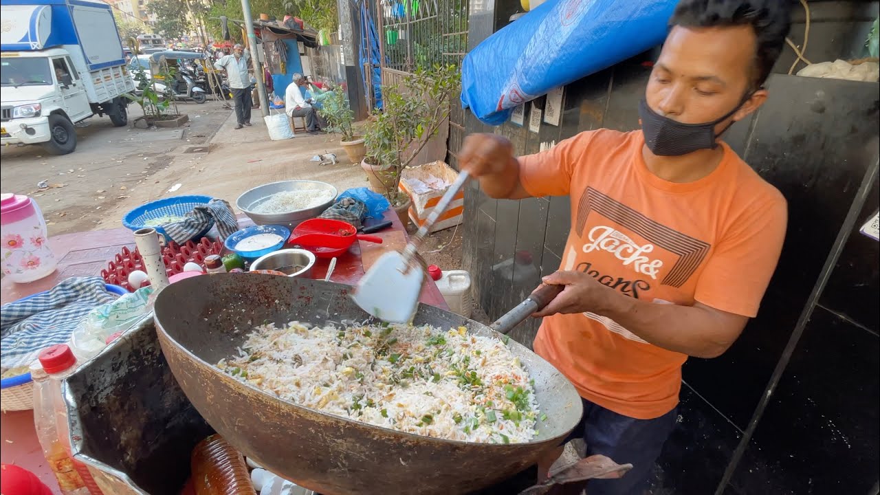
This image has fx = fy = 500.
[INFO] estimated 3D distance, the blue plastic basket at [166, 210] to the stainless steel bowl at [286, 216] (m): 0.5
